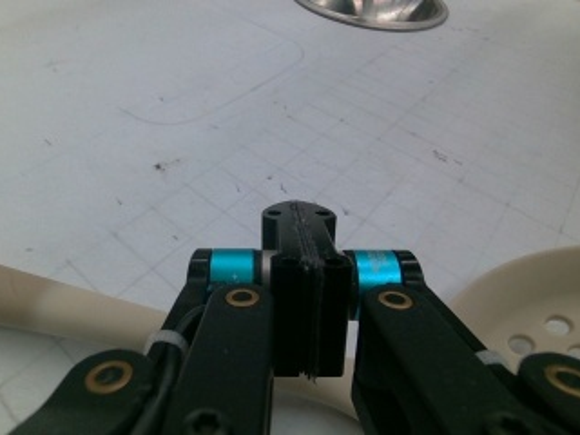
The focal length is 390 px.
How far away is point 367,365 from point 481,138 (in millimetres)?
205

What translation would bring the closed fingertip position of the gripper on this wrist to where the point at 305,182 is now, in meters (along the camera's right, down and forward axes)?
(0.006, -0.023, 0.073)

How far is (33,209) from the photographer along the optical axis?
0.490ft

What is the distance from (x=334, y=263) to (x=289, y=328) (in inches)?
0.61

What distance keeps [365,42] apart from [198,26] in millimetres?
131

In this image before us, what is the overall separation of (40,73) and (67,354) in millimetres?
185

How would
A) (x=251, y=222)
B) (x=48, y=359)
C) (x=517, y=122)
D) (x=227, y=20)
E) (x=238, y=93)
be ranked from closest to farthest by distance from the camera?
(x=48, y=359) < (x=251, y=222) < (x=238, y=93) < (x=517, y=122) < (x=227, y=20)

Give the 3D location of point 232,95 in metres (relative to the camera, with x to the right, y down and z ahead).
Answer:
(-0.034, -0.073, 0.231)

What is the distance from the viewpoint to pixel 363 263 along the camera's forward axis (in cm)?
8.2

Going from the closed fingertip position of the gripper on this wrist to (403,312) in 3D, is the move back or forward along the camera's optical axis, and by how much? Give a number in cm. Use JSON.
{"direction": "back", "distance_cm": 4.6}

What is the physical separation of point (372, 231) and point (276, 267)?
0.336ft

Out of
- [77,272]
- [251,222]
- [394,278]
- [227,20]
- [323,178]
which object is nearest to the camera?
[394,278]

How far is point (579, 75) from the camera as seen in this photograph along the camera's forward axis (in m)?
0.321

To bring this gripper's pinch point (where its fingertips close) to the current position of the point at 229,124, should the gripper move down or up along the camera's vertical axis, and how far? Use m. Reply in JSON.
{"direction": "up", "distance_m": 0.057}

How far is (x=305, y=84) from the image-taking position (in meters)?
0.253

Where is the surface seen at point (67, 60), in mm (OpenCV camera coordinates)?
(-140, -99, 234)

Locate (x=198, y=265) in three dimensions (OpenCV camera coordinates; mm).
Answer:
(-19, 10, 79)

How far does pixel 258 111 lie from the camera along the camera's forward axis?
0.730ft

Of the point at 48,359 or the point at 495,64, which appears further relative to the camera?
the point at 495,64

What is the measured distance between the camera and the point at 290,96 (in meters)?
0.239

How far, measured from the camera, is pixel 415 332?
0.202 feet

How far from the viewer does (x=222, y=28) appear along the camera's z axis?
299 mm

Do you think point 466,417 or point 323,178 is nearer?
point 466,417

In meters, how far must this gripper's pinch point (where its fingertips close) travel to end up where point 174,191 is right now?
0.078

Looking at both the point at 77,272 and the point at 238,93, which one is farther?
the point at 238,93

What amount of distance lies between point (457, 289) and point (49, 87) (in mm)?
231

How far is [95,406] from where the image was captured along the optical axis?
4.8 centimetres
